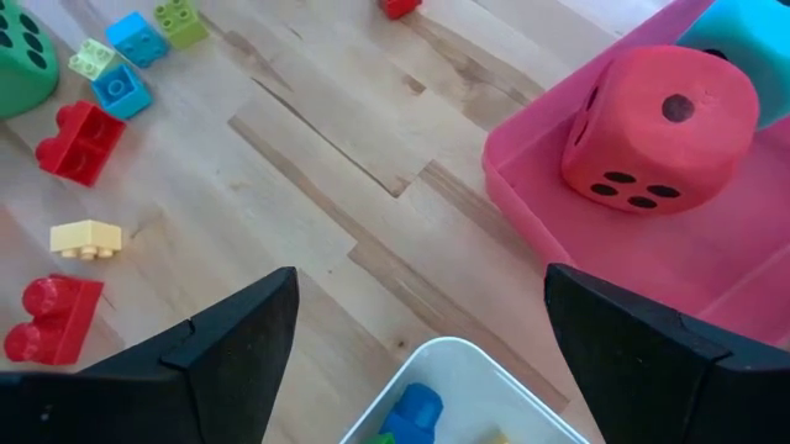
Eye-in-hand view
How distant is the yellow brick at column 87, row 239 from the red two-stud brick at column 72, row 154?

roughly 7.5 cm

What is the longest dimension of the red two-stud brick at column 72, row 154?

roughly 6.1 cm

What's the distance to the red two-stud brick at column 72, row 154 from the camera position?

roughly 31.4 cm

